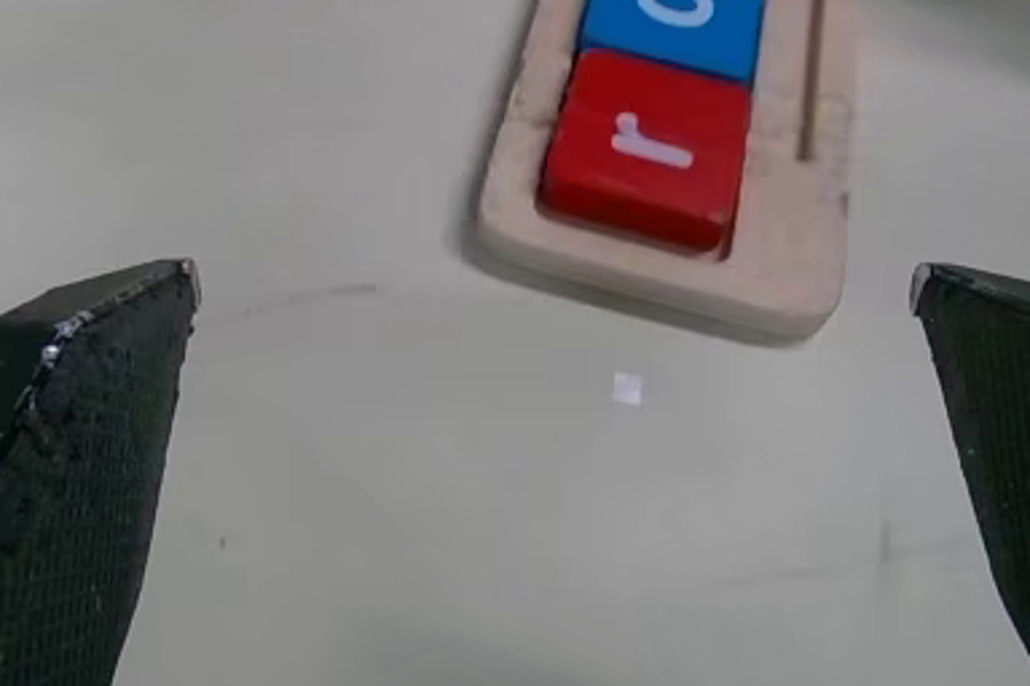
gripper aperture needed for the red block at pixel (650,146)? Round it.
1 inch
Say the depth of the red block at pixel (650,146).
A) 7 inches
B) 3 inches
C) 13 inches
D) 2 inches
A
